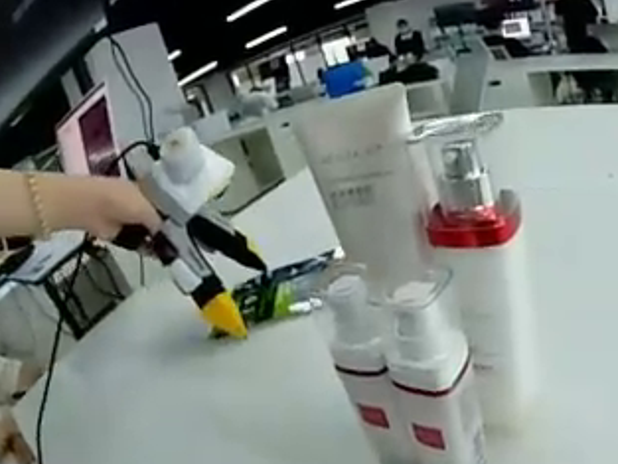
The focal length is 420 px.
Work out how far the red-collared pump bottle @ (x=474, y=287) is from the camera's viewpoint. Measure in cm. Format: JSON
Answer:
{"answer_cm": 16.7}
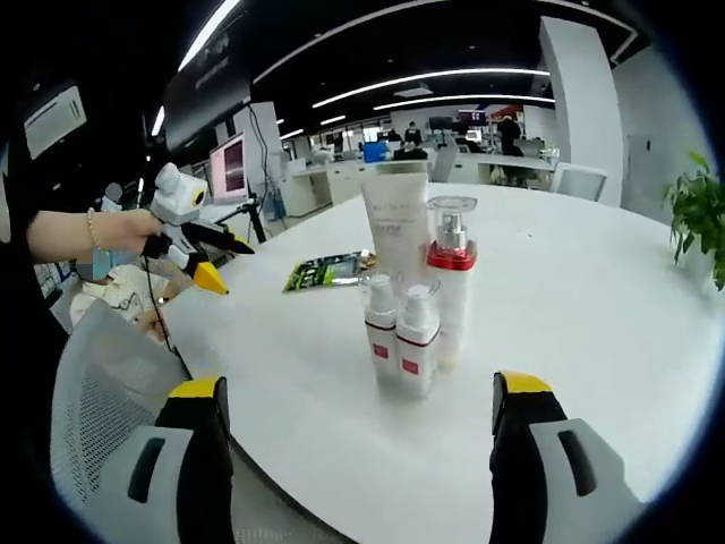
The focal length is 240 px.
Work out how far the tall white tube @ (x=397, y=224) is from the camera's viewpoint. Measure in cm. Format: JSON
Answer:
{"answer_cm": 19.6}
